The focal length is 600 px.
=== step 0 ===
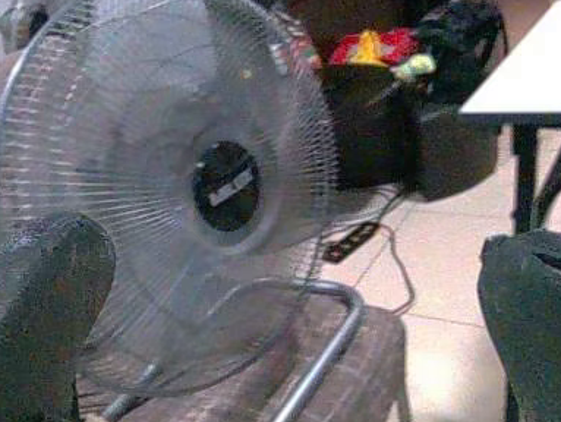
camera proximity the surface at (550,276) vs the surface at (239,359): surface at (550,276)
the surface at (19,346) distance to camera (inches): 2.6
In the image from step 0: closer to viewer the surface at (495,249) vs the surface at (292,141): surface at (495,249)
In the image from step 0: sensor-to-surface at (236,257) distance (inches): 25.6
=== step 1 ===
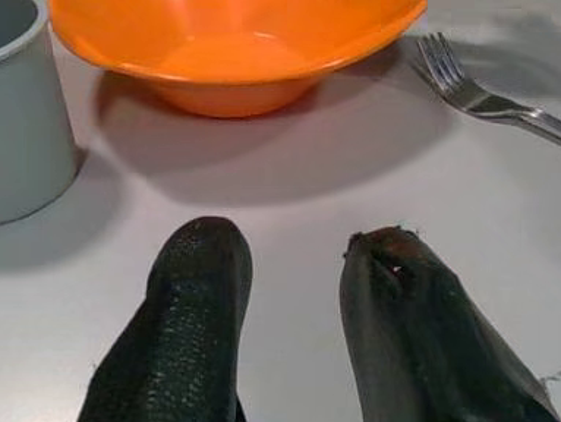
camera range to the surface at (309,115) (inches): 13.4
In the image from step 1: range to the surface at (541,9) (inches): 17.0
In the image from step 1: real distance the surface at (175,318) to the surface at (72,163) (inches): 9.9
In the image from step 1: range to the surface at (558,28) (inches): 16.3
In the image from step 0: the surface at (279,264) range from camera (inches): 28.6
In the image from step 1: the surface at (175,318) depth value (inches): 2.7
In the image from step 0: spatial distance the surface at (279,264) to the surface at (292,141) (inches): 5.9
